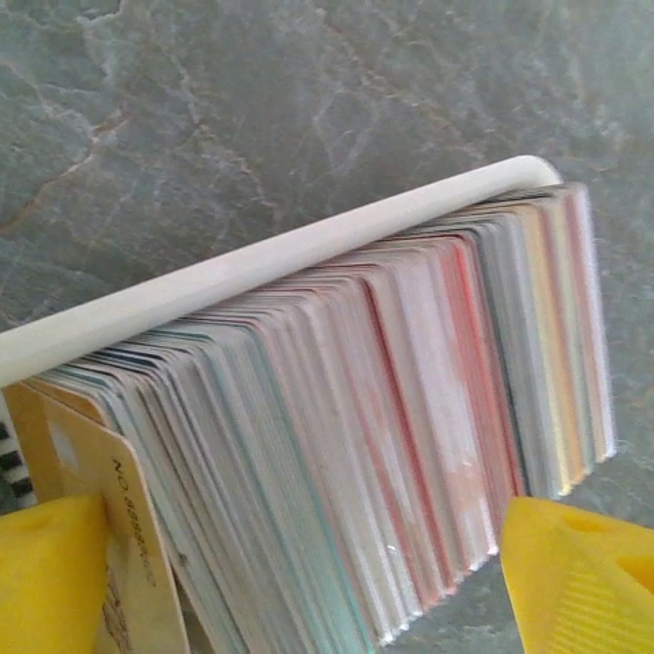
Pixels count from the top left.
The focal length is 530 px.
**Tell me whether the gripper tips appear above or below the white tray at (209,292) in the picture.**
below

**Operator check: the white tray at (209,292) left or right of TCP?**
left

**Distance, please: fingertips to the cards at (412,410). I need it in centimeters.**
2.8

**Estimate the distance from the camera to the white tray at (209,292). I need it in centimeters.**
9.4

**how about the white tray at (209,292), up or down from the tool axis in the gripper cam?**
up

